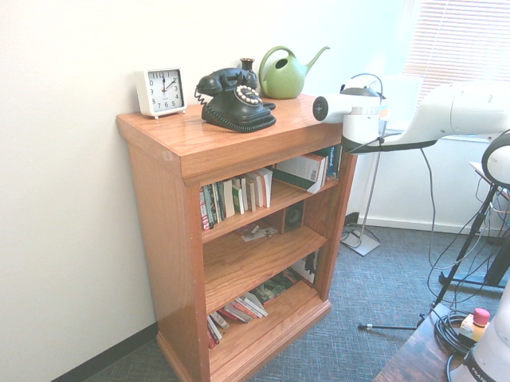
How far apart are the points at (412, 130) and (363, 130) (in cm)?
13.8
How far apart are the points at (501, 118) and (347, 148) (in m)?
0.357
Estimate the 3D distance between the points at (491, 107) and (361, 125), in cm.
30.0
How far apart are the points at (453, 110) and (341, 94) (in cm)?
30.4
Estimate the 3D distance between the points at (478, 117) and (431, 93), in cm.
11.4
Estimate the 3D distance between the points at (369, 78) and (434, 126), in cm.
34.0
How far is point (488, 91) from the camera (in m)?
0.605
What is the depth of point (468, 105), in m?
0.625
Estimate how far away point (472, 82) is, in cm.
64.2
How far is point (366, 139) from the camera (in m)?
0.852
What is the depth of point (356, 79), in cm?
96.3
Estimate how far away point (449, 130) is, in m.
0.679
